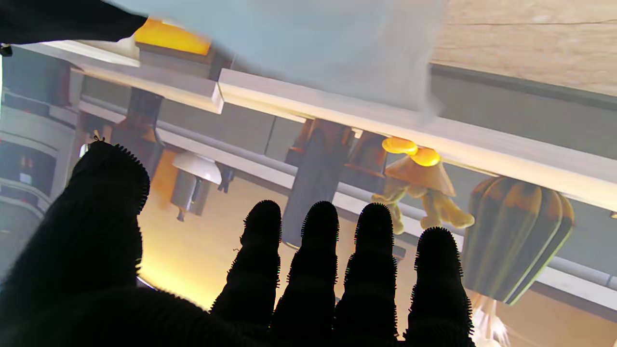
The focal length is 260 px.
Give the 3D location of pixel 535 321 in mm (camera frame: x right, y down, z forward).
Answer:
(345, 206, 383)

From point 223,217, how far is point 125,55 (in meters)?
0.352

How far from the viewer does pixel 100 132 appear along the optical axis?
2.456 ft

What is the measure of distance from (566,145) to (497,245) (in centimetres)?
16.9

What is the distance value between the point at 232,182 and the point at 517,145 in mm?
516

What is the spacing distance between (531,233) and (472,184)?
0.341 ft

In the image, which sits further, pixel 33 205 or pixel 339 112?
pixel 33 205

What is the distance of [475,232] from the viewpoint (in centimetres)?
40.6

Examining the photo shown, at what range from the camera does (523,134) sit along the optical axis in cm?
38.6

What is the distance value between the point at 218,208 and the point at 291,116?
266 mm

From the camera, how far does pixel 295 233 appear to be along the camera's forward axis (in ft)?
1.711

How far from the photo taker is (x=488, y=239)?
0.400m

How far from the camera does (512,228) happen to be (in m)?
0.389

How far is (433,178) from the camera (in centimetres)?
43.3

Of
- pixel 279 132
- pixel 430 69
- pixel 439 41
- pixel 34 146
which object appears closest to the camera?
pixel 439 41

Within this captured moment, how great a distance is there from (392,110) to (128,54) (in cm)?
45.9

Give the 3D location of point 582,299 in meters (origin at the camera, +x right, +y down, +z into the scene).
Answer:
(0.394, 0.165, 0.361)

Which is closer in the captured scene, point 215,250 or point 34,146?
point 215,250

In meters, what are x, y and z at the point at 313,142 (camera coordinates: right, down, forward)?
(0.022, -0.076, 0.510)

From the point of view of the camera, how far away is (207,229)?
0.610 metres

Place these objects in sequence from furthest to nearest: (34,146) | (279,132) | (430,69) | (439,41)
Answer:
(34,146) → (279,132) → (430,69) → (439,41)

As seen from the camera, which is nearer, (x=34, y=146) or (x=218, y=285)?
(x=218, y=285)

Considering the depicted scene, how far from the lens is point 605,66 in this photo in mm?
288
